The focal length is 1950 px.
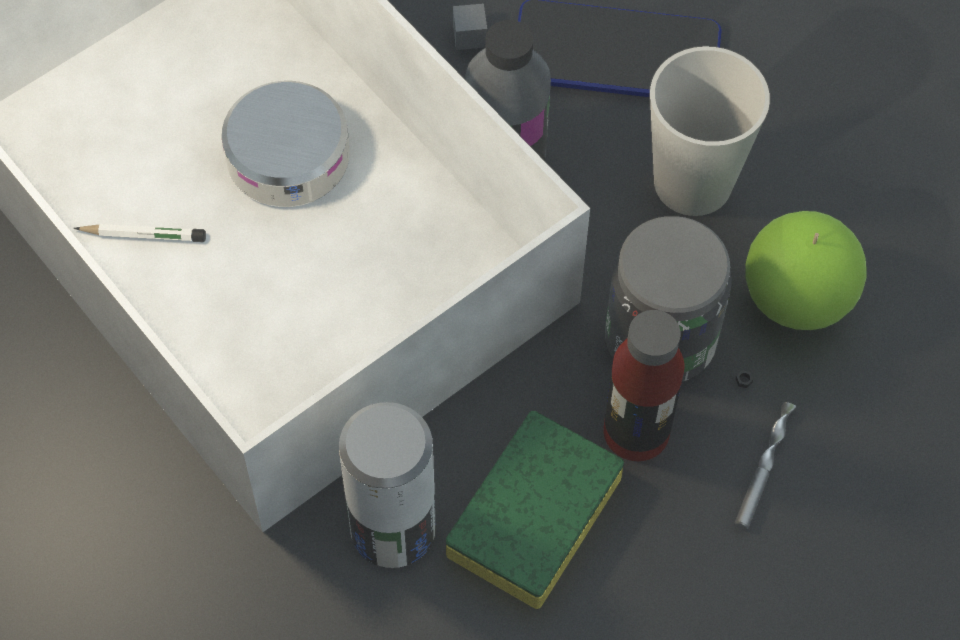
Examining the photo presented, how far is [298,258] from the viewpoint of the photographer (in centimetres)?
130.5

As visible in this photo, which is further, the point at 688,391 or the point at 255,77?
the point at 255,77

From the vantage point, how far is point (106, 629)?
118.5 cm

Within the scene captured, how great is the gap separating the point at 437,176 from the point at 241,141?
5.34 inches

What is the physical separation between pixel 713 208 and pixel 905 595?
0.961 feet

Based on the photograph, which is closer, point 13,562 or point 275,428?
point 275,428

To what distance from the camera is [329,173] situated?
4.285 ft

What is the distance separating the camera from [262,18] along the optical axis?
4.585 ft

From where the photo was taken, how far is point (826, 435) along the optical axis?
4.098ft

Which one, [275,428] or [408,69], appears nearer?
[275,428]

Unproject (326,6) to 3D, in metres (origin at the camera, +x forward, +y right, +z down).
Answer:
(1.345, -0.106, -0.216)

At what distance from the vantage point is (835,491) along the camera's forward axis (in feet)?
4.038

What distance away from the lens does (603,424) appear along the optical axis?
1252 millimetres

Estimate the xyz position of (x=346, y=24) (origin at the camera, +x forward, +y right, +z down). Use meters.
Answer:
(1.333, -0.091, -0.202)

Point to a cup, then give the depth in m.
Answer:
(704, 111), 1.312 m

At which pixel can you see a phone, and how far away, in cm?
(610, 43), 138.3 cm

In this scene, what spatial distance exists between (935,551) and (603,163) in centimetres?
34.7

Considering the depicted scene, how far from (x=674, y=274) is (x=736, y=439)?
0.420 feet

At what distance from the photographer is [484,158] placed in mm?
1269
